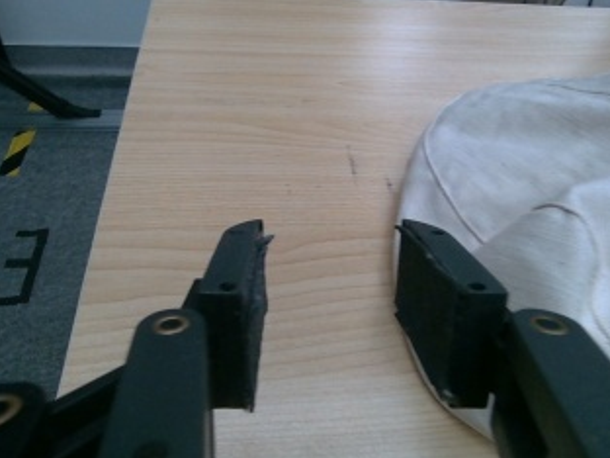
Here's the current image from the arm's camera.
(1) Is point (79, 157) or point (53, 329) the nearer one?
Solution: point (53, 329)
(2) Give the depth of point (63, 376) relative to the camera. (in cm) Just the number.
Solution: 16.3
(3) How far does point (67, 122) lie from the point of view of this shot, in cm? Just the number.
Solution: 107.9
(4) What's the camera's distance to point (483, 100), in cm? Just the number.
Solution: 32.8
(5) closest to cam between point (63, 87) and point (122, 265)?
Solution: point (122, 265)
(6) Find the distance between point (63, 376) and point (67, 122). (in cm) Just the number.
Solution: 111.1
